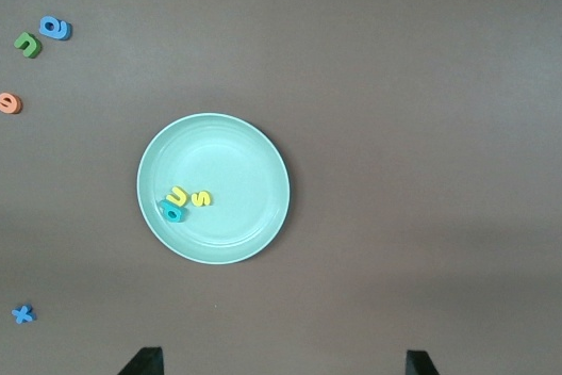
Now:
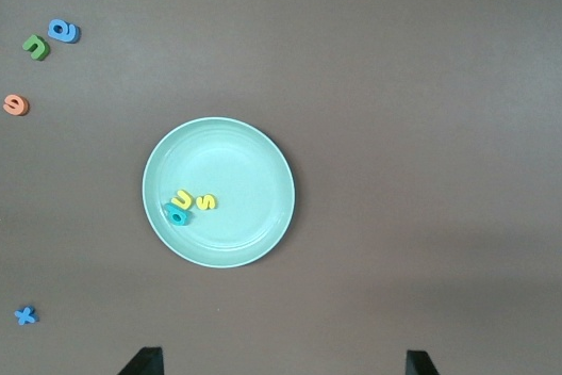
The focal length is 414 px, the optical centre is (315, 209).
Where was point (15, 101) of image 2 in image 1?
[8, 100]
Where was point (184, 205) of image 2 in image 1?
[179, 201]
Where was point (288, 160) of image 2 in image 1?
[283, 155]
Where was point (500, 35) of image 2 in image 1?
[495, 27]
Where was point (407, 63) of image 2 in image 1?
[401, 56]
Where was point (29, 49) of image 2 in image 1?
[20, 47]
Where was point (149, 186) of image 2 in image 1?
[144, 184]
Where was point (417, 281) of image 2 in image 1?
[414, 276]
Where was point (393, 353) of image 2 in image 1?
[391, 349]
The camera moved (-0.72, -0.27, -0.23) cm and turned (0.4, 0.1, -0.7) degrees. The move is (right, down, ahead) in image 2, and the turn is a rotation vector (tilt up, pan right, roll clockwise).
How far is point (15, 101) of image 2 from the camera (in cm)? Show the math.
Match in image 1: (8, 100)
Lens distortion: small
Without the rotation = (8, 100) rotated by (-0.4, -0.1, 0.7) degrees = (9, 99)
Disparity in x = 9 - 15 = -6 px, too small to triangulate
Estimated depth ≈ 53.7 cm
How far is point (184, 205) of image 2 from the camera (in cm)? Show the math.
Match in image 1: (179, 201)
Lens distortion: small
Without the rotation = (179, 201) rotated by (-0.4, -0.1, 0.7) degrees = (178, 202)
Disparity in x = 178 - 184 = -6 px, too small to triangulate
Estimated depth ≈ 55.4 cm
